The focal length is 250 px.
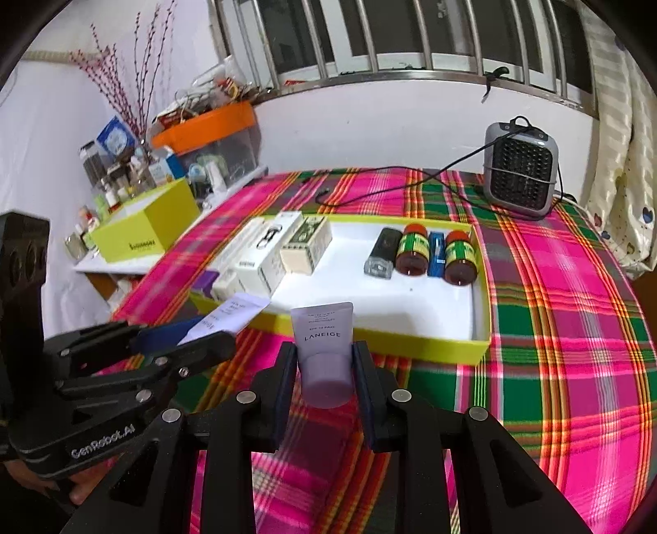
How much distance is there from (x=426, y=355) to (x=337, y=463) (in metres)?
0.099

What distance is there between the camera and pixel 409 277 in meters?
0.240

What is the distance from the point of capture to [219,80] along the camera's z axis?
18.70 inches

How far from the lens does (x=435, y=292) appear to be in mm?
220

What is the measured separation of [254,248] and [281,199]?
9.33 inches

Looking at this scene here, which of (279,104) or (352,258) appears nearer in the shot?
(352,258)

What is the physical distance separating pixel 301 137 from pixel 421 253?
1.949ft

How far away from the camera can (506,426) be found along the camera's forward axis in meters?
0.121

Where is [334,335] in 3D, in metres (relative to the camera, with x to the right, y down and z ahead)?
(0.003, 0.024, 0.114)

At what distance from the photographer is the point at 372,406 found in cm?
7.6

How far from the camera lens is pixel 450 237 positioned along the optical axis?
0.768 feet

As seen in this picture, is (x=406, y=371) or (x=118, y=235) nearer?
(x=406, y=371)

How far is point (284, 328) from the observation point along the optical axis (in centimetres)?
20.8

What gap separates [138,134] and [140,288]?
2.028 feet

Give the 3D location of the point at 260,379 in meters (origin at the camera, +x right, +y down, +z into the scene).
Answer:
(-0.026, 0.037, 0.090)

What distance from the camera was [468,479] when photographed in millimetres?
47

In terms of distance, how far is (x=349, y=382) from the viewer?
103 millimetres

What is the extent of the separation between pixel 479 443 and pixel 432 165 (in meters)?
0.696

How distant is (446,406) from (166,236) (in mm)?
496

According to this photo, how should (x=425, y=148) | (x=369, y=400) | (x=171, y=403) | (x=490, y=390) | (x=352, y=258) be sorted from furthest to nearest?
(x=425, y=148) → (x=352, y=258) → (x=171, y=403) → (x=490, y=390) → (x=369, y=400)

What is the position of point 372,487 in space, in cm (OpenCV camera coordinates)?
(2.9, 12.8, 11.8)

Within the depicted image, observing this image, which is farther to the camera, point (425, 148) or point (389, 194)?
point (425, 148)

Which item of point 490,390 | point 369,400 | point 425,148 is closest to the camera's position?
point 369,400
